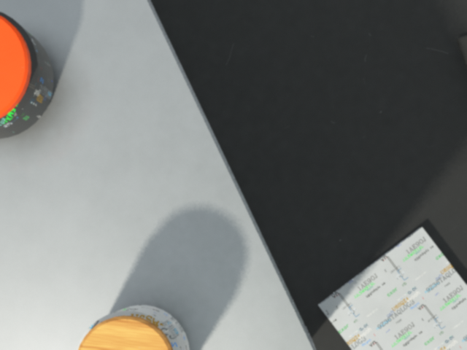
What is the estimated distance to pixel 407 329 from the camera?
1499 mm

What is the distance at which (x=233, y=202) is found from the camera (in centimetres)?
105.1

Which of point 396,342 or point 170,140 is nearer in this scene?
point 170,140

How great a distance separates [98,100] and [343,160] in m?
0.526

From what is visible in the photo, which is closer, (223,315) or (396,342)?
(223,315)

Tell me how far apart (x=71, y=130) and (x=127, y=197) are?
67 millimetres

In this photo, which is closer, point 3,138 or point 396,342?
point 3,138

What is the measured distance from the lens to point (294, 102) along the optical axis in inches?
60.57

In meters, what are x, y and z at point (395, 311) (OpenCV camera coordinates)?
(0.175, 0.147, 1.500)

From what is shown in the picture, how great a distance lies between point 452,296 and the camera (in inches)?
59.03

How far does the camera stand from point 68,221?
3.460ft

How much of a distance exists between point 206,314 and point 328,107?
53.6 centimetres

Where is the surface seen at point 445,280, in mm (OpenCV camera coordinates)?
(228, 113, 1501)

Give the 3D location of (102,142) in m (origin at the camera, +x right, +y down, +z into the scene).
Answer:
(-0.099, -0.025, 1.057)

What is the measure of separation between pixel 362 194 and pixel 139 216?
523 mm

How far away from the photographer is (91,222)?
1.054 metres

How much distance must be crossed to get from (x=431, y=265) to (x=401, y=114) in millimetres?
170

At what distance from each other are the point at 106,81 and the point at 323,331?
559 millimetres

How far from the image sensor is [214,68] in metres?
1.543

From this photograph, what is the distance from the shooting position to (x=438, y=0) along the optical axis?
5.051ft

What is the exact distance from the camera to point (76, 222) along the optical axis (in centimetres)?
105.4
